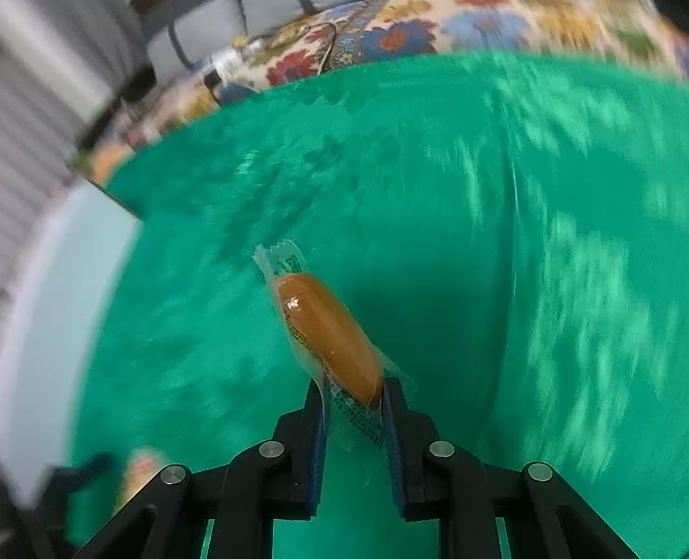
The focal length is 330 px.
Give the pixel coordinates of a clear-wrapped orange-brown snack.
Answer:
(328, 331)

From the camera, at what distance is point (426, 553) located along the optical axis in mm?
108

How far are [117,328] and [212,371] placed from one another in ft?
0.60

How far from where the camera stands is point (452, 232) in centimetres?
17.9

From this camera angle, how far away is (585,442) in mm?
102

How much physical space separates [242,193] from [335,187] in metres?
0.10

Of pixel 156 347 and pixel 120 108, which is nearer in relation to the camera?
pixel 156 347

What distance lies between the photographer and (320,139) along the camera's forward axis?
27.1 cm

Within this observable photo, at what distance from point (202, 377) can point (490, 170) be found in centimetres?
24.1

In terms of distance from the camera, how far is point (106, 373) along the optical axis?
27.4 centimetres

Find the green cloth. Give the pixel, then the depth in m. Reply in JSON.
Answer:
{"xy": [539, 271], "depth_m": 0.147}

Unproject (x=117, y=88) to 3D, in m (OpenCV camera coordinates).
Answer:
(-1.197, -1.038, 1.184)

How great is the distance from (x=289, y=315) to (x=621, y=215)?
0.19m

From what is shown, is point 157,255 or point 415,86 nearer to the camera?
point 415,86

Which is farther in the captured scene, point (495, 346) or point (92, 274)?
point (92, 274)

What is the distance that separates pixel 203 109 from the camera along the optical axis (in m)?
0.73

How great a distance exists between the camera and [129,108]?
1194 millimetres

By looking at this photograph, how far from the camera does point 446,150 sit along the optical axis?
20.8cm

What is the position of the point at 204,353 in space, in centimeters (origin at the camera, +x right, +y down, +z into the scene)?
(-10.3, 5.3, 21.9)
